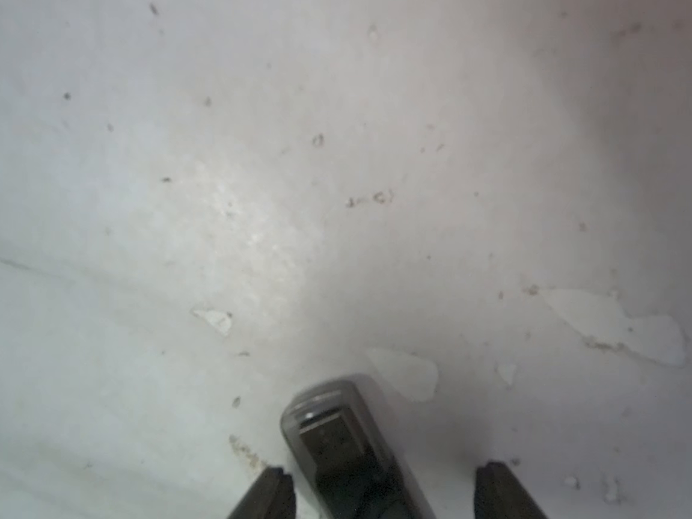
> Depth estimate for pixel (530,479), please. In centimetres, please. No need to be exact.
10 centimetres
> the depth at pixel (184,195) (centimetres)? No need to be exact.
9 centimetres
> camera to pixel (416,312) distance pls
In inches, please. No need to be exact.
4 inches
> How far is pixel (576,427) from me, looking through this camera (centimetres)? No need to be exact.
9 centimetres
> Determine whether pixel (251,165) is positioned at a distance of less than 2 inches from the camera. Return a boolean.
false
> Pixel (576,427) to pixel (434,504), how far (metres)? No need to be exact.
0.04 metres
